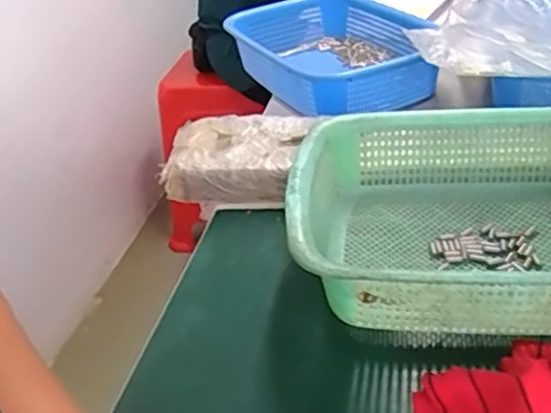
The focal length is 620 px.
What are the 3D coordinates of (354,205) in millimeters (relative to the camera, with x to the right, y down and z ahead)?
(69, -1, 536)

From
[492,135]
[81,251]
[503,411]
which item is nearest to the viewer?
[503,411]

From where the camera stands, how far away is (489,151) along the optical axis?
0.527m

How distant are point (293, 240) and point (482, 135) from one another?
0.739 feet

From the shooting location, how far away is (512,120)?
51.5 cm

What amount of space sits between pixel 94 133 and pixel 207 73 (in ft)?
1.491

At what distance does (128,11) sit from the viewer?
5.885 ft

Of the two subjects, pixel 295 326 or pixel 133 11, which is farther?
pixel 133 11

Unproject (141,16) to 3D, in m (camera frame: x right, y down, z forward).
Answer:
(-0.384, -0.546, 1.784)

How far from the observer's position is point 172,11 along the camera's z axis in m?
1.799

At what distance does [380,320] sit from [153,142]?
152.1 centimetres

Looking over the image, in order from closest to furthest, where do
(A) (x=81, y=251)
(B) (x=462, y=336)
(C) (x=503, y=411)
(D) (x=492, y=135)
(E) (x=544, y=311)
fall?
(C) (x=503, y=411) → (E) (x=544, y=311) → (B) (x=462, y=336) → (D) (x=492, y=135) → (A) (x=81, y=251)

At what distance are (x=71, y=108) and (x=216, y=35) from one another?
1.976 feet

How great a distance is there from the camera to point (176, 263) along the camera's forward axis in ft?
5.860

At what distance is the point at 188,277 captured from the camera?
50.9 centimetres

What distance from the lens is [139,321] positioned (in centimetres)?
178.4

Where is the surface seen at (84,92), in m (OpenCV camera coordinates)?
(-0.550, -0.331, 1.807)

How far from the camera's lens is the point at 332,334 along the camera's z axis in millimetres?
440

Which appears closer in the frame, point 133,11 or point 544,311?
point 544,311

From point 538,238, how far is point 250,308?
0.236 metres

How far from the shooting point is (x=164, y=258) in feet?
5.880

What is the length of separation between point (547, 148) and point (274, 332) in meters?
0.283

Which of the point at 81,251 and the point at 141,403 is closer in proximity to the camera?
the point at 141,403
